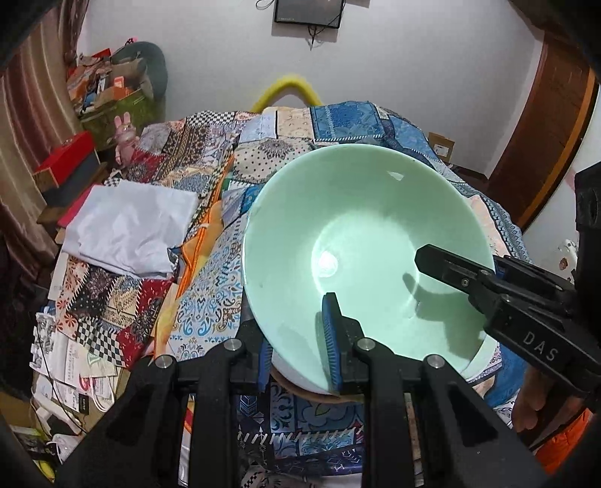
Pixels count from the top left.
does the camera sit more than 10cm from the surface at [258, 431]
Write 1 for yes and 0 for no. 1
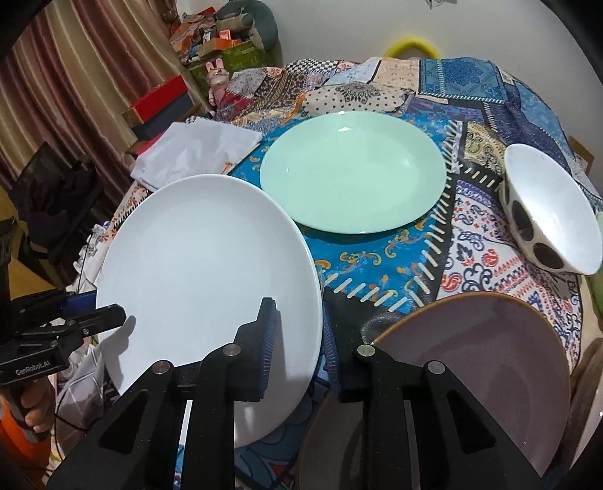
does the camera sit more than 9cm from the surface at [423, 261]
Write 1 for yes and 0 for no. 1
